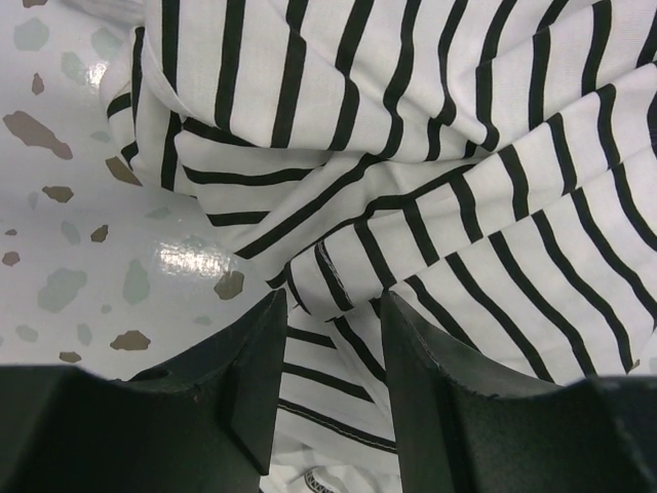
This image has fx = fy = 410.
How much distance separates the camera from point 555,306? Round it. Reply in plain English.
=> The depth of point 555,306 is 17 centimetres.
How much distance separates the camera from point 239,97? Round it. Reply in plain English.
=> The depth of point 239,97 is 12 centimetres.
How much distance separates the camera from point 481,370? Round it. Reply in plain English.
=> The depth of point 481,370 is 8 centimetres.
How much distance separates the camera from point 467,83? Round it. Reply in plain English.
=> The depth of point 467,83 is 14 centimetres.
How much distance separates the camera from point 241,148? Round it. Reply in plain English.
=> The depth of point 241,148 is 15 centimetres.
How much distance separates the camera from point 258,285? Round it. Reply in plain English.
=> The depth of point 258,285 is 19 centimetres.
